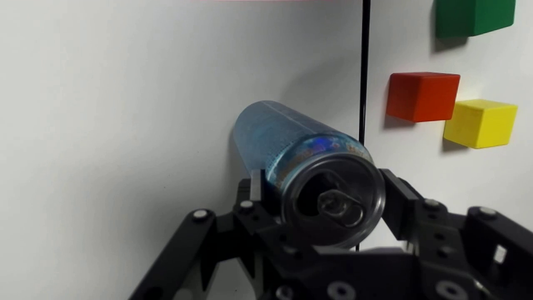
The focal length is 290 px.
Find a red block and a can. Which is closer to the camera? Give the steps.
Red block: at (422, 91), depth ~ 29.7 cm
Can: at (325, 179), depth ~ 14.8 cm
Depths: 14.8 < 29.7
Closer to the camera: can
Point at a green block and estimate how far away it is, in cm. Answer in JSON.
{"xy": [469, 18], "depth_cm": 29.1}
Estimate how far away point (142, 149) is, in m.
0.301
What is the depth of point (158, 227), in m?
0.334
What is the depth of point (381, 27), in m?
0.317
